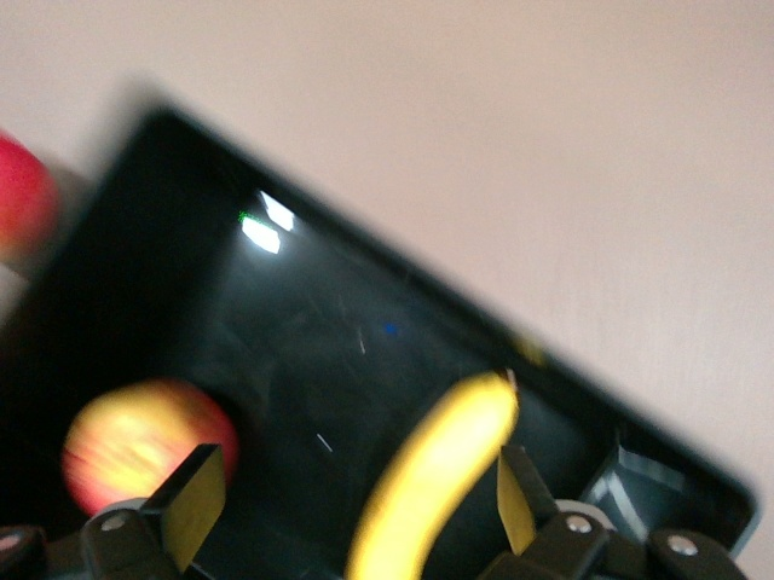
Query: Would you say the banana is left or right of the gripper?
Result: right
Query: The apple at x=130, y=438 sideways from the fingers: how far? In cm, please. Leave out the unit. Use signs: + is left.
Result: +11.7
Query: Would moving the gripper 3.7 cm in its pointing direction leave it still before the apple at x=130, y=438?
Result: yes
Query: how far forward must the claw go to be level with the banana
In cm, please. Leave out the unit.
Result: 5.8
